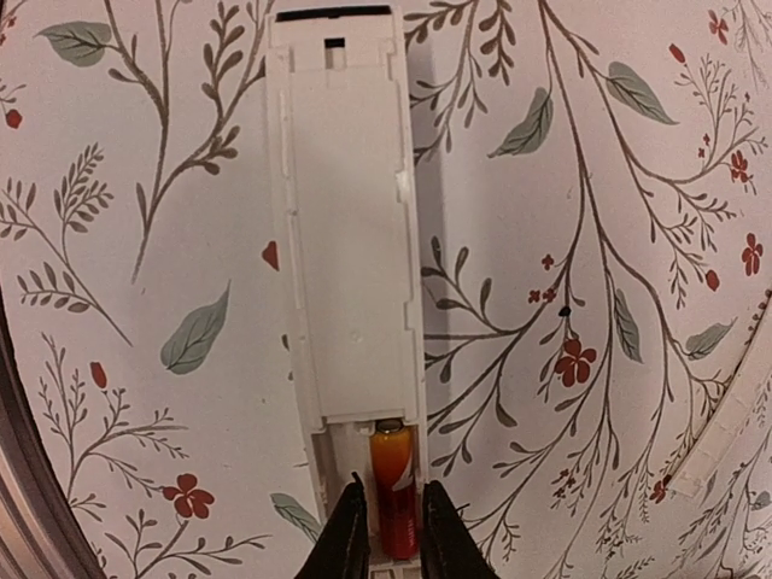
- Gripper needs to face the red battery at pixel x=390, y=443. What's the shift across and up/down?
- left: 0.0 inches / up: 0.7 inches
